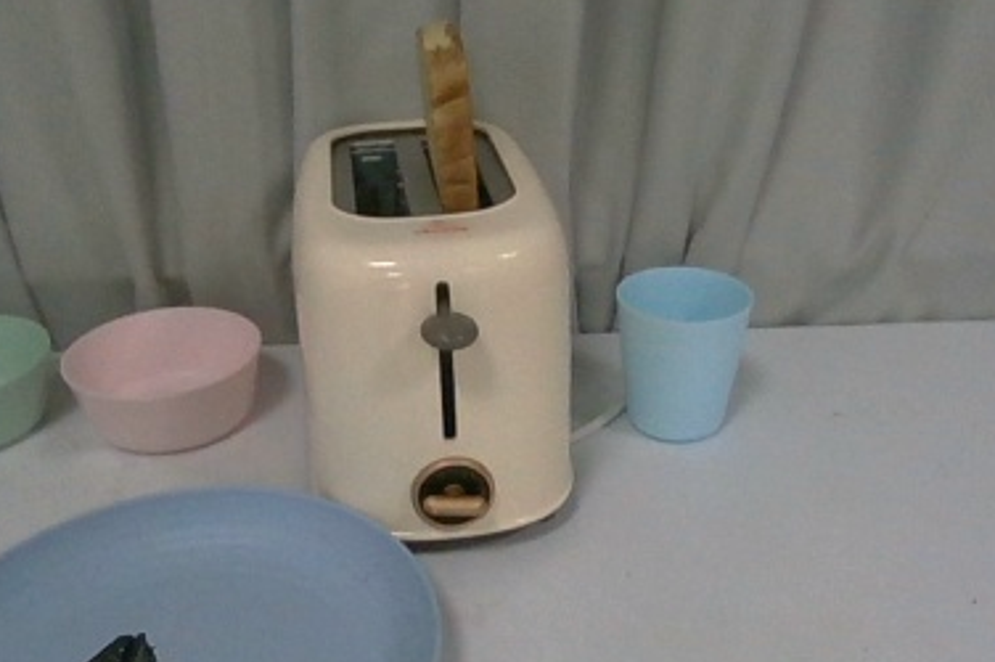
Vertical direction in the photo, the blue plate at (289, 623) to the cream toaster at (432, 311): up.
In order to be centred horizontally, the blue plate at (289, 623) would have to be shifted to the right.
